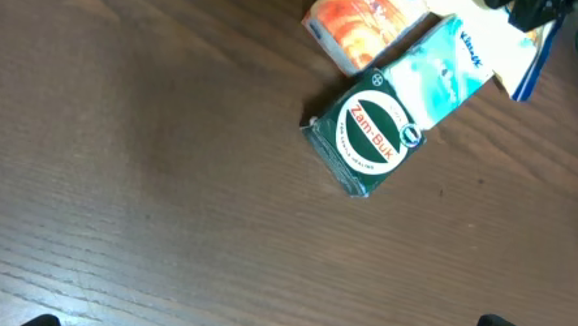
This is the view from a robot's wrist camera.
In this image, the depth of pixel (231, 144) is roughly 280 mm.
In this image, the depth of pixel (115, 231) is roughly 254 mm.
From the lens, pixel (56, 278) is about 241 mm away.
